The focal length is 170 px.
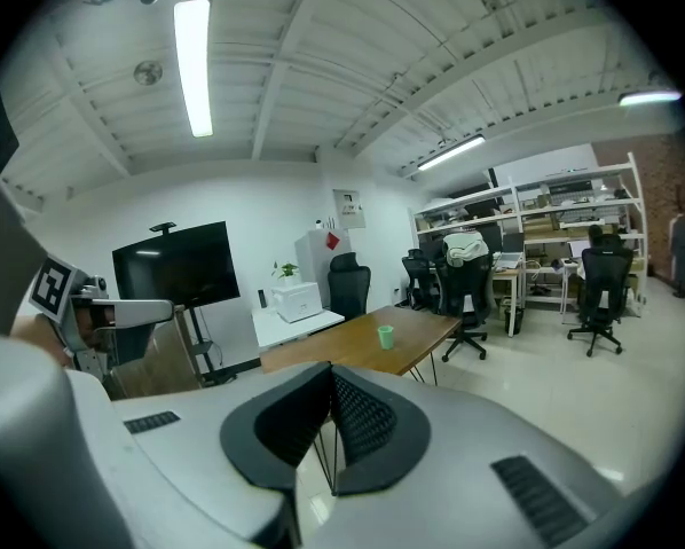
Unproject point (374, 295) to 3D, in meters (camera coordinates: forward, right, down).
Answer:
(2.649, 0.489, 0.318)

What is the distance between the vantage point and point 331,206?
226.8 cm

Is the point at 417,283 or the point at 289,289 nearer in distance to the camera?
the point at 289,289

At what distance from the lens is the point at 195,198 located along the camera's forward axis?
1.494 metres

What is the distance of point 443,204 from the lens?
2.876m

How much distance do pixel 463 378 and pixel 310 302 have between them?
1.492 m

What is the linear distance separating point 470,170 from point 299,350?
4.202 m

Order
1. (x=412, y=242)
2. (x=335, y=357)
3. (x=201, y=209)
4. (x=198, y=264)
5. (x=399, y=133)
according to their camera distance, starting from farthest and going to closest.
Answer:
(x=412, y=242) > (x=399, y=133) > (x=201, y=209) > (x=198, y=264) > (x=335, y=357)

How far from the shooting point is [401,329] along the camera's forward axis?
91.4cm

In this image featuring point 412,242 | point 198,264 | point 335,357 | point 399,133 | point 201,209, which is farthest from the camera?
point 412,242

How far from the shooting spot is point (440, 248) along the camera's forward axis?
10.079ft

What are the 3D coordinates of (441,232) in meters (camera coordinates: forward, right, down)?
(3.380, 2.110, -0.898)

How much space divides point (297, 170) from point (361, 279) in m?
1.808

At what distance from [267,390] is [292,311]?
1211 mm

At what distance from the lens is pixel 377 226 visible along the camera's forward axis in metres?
2.703

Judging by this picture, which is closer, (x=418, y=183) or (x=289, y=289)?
(x=289, y=289)

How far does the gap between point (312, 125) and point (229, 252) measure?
1836mm

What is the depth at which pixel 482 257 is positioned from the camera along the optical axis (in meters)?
1.259

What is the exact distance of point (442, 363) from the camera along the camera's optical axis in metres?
1.501

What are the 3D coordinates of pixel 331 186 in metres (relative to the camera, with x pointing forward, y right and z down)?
(2.261, -0.141, -1.235)

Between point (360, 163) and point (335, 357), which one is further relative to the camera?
point (360, 163)

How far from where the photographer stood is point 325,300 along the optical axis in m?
1.803

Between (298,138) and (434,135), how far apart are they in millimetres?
2152
